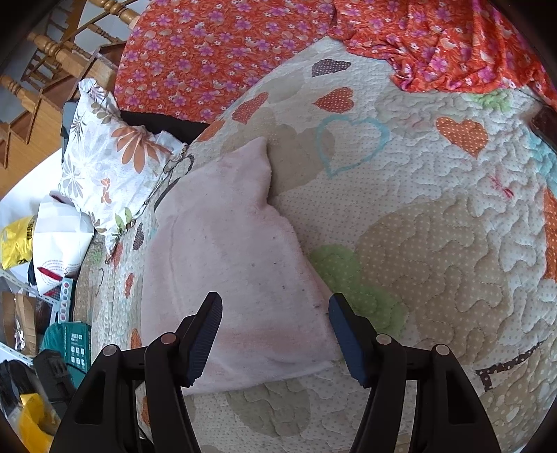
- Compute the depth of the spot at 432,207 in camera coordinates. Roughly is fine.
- 5 inches
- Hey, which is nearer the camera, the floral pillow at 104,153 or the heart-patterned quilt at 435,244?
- the heart-patterned quilt
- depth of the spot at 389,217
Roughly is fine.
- 6 inches
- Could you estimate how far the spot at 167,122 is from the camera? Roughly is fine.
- 18 inches
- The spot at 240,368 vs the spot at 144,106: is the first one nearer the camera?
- yes
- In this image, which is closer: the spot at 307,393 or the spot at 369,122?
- the spot at 307,393
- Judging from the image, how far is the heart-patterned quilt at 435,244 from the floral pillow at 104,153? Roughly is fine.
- 25 inches
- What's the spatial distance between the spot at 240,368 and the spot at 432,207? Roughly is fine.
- 7 inches
